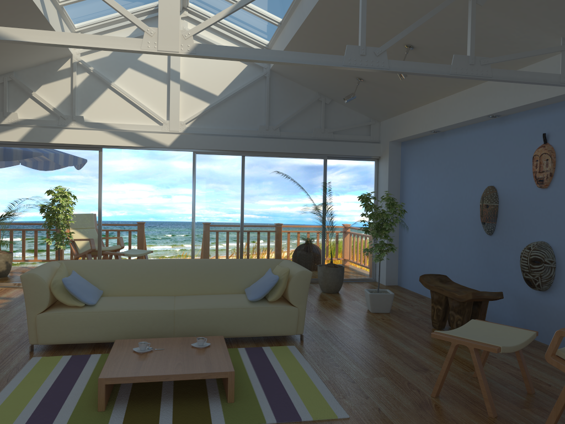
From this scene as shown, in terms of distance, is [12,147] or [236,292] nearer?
[236,292]

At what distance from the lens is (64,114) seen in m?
6.87

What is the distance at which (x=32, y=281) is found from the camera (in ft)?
12.9

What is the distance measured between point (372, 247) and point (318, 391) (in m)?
2.78

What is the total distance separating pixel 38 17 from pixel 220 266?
11.2 feet

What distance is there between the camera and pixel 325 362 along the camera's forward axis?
12.6 ft

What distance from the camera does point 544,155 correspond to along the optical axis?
448cm

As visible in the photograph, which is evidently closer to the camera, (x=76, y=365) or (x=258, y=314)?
(x=76, y=365)

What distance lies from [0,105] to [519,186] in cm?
660

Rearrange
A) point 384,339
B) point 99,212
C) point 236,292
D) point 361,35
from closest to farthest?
point 361,35 → point 384,339 → point 236,292 → point 99,212

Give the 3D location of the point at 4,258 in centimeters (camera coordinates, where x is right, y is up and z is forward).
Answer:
(-386, -64, 678)

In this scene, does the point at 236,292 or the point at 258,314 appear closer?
the point at 258,314

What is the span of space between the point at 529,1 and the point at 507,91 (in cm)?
125

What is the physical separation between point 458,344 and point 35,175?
6.05 meters

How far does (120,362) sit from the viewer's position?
3.14 m

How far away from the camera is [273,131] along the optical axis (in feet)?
24.4

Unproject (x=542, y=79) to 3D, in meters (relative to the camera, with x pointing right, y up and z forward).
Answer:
(2.05, 1.05, 3.86)

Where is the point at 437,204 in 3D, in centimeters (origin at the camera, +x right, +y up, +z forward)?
(203, 10, 643)

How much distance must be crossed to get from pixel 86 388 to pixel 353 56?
292 centimetres

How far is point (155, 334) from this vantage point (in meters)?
4.11

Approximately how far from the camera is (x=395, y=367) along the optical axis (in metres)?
3.77

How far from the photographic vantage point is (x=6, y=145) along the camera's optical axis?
673cm

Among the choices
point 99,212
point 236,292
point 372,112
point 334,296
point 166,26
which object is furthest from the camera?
point 372,112
